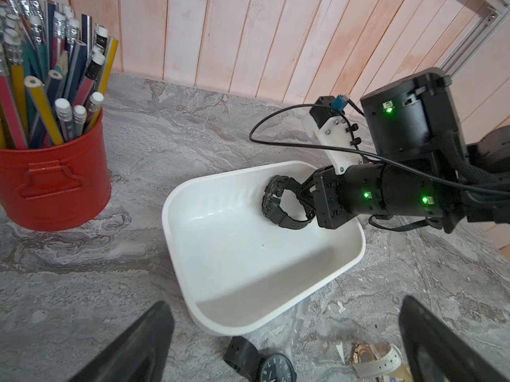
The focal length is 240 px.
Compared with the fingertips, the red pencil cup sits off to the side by 202 millimeters left.
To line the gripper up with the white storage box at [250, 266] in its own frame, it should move 45 millimeters left and 148 millimeters down.
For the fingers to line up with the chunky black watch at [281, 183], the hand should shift 6 millimeters left.
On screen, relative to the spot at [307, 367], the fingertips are higher.
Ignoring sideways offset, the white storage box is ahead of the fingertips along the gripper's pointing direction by 158 millimeters.
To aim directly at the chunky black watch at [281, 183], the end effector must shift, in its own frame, down.
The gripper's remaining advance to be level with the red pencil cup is 118 millimeters.
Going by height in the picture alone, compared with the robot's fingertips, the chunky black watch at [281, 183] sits higher.
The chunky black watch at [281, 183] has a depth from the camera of 336 millimeters.
